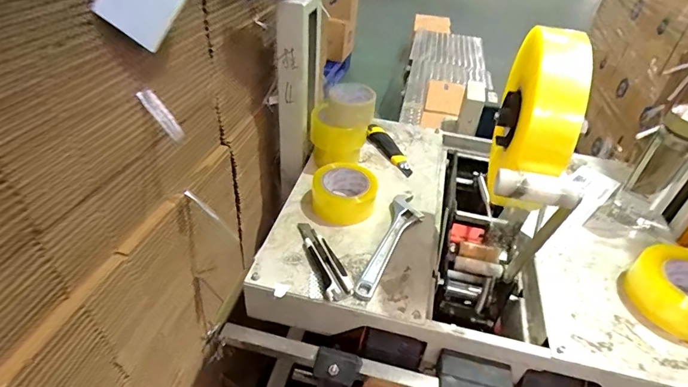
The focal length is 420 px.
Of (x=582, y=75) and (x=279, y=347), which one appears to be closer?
(x=582, y=75)

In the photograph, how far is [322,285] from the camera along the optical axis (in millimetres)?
604

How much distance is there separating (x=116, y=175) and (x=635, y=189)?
0.82m

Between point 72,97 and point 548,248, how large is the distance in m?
0.71

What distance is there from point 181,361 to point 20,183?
0.45 meters

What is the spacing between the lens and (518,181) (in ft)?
1.44

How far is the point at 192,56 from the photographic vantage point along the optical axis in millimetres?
585

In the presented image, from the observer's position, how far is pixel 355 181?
2.564 ft

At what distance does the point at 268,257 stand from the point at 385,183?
0.972ft

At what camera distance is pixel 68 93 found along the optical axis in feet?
1.37

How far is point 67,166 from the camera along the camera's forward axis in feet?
1.41

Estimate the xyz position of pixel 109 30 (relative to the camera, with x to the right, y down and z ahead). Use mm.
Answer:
(-259, -180, 459)

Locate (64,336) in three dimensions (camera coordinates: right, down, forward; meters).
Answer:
(-0.293, 0.150, 0.435)

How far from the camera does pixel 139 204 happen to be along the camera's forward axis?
1.744 ft

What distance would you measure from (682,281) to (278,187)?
29.92 inches

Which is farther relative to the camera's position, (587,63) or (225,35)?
(225,35)

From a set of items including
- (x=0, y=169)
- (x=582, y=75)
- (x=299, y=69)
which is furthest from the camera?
(x=299, y=69)

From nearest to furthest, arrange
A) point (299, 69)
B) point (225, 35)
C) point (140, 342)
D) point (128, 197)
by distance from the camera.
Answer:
point (128, 197) < point (140, 342) < point (225, 35) < point (299, 69)

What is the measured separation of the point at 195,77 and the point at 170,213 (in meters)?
0.20

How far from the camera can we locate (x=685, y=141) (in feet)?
2.21

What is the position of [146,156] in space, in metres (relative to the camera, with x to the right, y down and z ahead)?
(-0.252, -0.048, 0.529)

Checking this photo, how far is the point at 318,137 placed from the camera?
812 millimetres

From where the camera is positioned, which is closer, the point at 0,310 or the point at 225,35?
the point at 0,310
